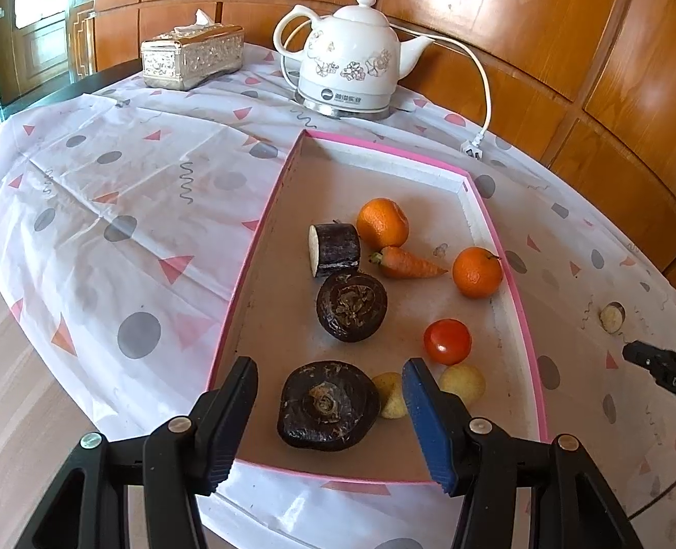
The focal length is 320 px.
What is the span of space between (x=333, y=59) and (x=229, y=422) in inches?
17.06

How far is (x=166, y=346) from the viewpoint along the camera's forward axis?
0.534 feet

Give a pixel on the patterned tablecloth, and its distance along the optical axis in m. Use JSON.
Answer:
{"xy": [126, 190], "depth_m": 0.240}

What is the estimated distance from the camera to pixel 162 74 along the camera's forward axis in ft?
1.297

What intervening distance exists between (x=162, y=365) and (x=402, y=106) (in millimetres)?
520

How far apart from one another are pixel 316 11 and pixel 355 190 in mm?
464

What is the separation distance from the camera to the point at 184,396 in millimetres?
150

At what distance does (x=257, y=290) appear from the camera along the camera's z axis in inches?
7.81

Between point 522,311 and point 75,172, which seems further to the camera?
point 75,172

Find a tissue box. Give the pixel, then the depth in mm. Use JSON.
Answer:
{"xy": [193, 56], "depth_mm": 388}

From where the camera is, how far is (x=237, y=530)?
12.4cm

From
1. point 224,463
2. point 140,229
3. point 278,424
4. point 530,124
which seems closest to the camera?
point 224,463

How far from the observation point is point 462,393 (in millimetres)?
161

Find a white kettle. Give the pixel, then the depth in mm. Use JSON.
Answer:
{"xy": [349, 61], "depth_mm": 353}

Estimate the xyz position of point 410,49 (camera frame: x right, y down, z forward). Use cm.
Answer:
(10.8, -33.0, 36.8)

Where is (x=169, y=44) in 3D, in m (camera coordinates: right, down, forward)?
(-0.266, -0.372, 0.351)

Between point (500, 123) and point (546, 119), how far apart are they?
88 mm

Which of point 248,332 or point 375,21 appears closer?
point 248,332

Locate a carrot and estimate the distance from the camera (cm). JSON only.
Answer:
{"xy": [408, 264], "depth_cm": 21.9}

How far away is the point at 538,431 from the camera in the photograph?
0.473 feet

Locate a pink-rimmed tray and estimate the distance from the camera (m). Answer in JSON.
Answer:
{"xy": [254, 252], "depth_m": 0.190}

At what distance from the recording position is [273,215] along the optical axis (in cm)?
22.9

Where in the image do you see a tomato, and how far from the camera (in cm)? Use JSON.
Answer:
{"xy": [447, 341], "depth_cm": 17.9}
